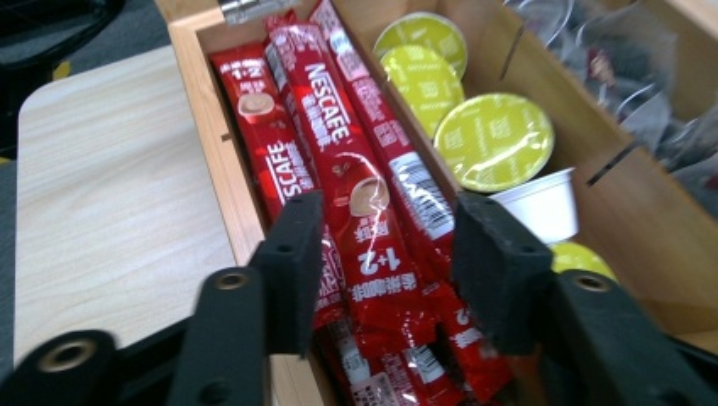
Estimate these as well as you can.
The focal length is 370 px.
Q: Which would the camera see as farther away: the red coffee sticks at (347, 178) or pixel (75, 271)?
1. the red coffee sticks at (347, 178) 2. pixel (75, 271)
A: 2.
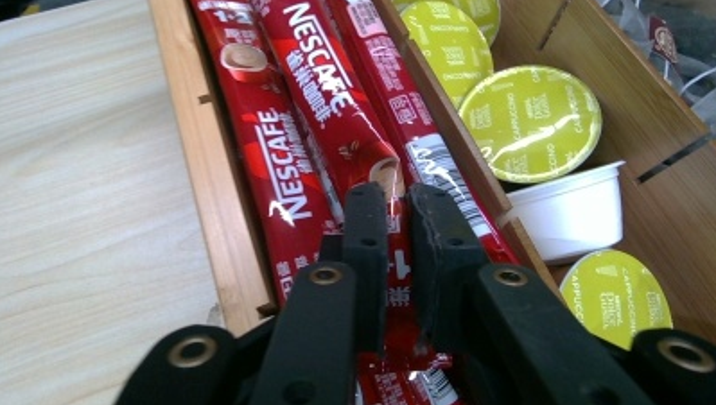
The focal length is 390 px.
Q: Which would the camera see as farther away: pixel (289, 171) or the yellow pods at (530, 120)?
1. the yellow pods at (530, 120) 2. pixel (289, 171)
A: 1.
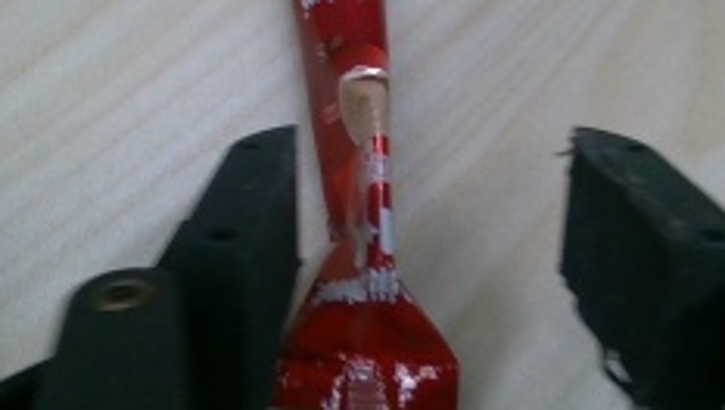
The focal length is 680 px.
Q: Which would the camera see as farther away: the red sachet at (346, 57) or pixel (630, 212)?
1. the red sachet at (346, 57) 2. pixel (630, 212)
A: 1.
